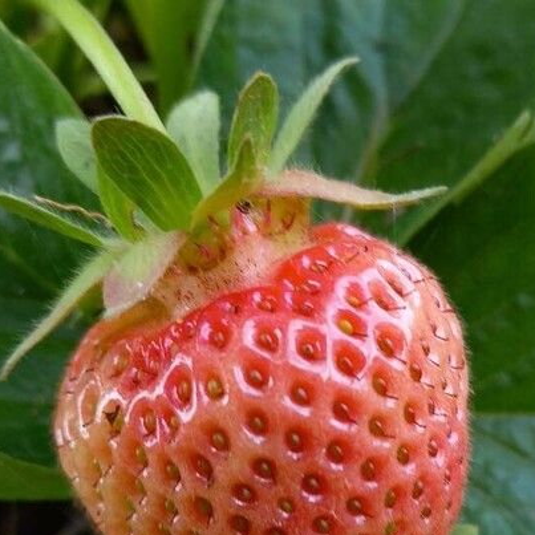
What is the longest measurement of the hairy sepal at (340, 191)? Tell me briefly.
That's around 0.6in.
